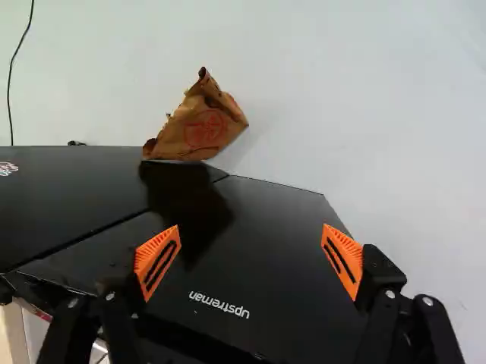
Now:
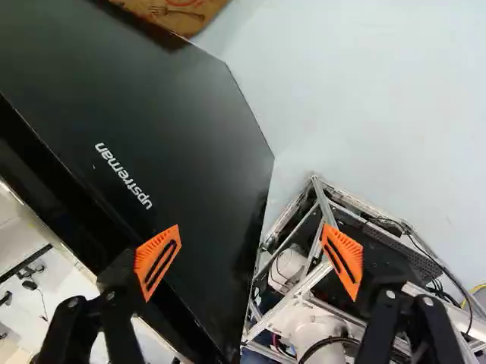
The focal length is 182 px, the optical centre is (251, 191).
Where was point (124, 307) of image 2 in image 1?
on the gripper
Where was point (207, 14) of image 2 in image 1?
[220, 145]
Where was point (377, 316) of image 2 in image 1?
on the gripper
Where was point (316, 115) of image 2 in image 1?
hidden
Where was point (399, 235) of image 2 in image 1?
hidden
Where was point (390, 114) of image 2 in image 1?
[380, 212]
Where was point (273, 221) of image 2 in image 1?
hidden
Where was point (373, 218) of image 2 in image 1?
hidden
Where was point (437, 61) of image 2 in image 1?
[413, 170]
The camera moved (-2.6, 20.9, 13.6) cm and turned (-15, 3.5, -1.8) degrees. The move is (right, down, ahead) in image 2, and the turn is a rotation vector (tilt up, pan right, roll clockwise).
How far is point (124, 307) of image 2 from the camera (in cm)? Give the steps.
In image 1: it moves with the camera, so can't triangulate
Estimated depth ≈ 9.9 cm
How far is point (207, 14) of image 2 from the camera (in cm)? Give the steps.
In image 1: (220, 145)
Lens distortion: too large to triangulate
Estimated depth ≈ 65.9 cm
